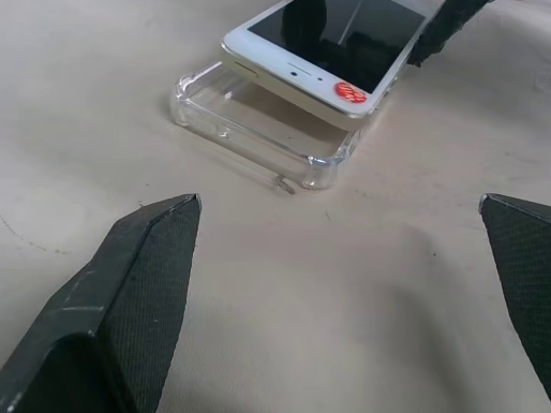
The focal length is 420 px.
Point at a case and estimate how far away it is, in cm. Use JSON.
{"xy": [225, 108], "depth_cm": 14.4}
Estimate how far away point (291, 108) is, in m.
0.153
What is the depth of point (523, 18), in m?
0.282
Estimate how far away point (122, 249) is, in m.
0.067
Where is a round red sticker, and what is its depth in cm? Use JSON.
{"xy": [344, 90], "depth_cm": 13.8}
